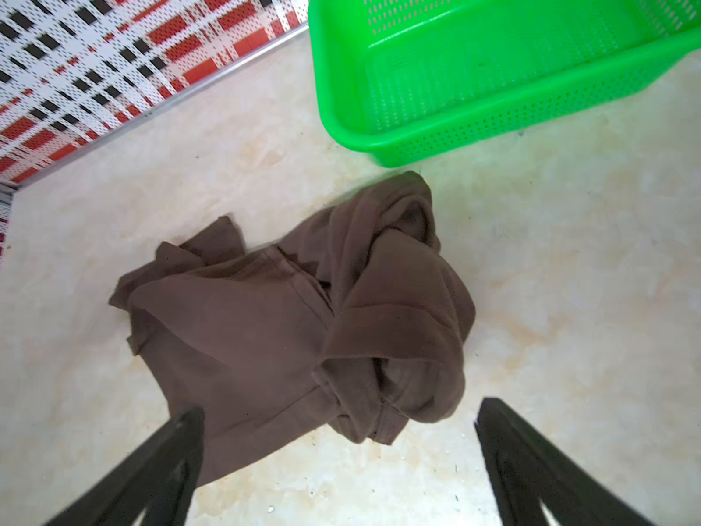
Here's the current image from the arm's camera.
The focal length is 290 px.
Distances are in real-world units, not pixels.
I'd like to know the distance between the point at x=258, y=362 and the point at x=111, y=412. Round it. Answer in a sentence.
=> The distance from the point at x=258, y=362 to the point at x=111, y=412 is 12 inches.
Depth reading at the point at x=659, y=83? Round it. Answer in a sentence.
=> In camera coordinates, the point at x=659, y=83 has a depth of 13 inches.
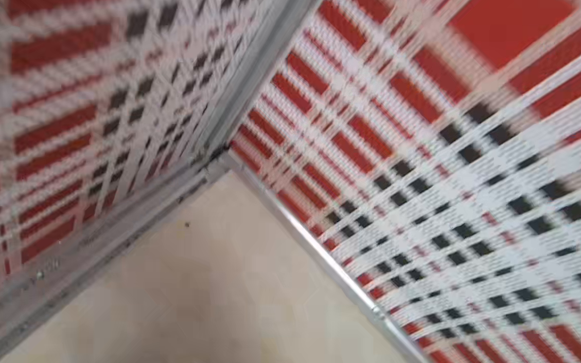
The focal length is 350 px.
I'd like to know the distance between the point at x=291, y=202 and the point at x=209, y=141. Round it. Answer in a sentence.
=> The distance from the point at x=291, y=202 to the point at x=209, y=141 is 7 inches.
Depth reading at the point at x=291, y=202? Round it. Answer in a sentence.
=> In camera coordinates, the point at x=291, y=202 has a depth of 23 inches.
